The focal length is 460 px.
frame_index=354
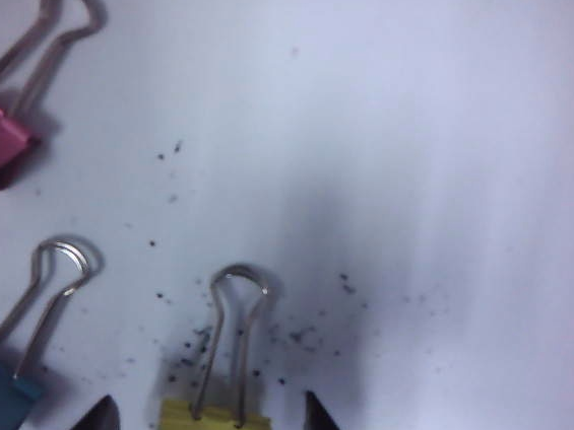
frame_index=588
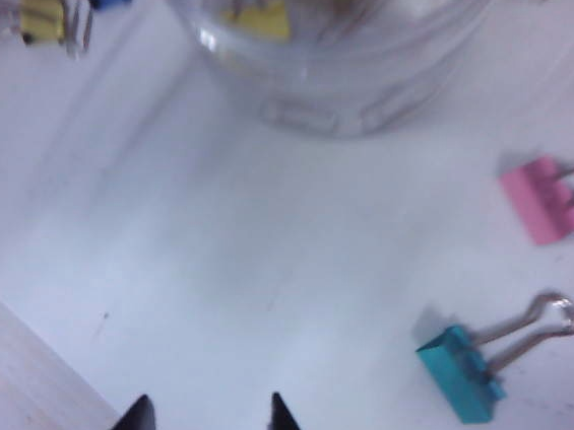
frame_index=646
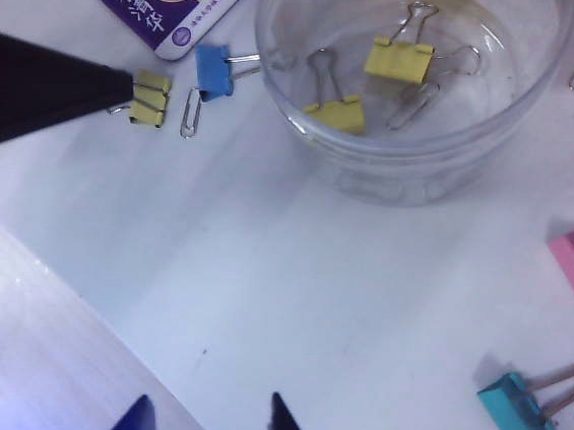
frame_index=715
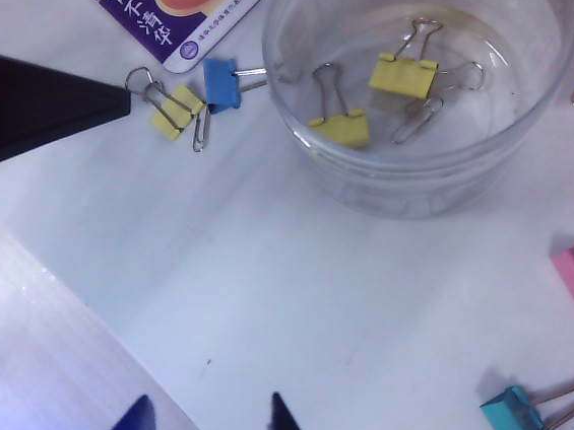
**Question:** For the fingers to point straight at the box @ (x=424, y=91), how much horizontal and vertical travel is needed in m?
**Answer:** 0.077 m right / 0.026 m up

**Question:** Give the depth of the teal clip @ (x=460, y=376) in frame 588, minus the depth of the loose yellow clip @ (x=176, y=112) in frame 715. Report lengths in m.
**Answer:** -0.102 m

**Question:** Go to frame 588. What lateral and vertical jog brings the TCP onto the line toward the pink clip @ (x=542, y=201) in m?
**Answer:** 0.096 m right / 0.011 m up

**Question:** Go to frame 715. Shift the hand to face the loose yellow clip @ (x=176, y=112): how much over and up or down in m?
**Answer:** 0.037 m left / 0.005 m up

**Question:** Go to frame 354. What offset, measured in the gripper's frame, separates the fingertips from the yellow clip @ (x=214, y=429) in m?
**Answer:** 0.001 m left / 0.014 m down / 0.003 m forward

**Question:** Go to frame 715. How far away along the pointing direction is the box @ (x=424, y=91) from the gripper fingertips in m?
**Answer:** 0.135 m

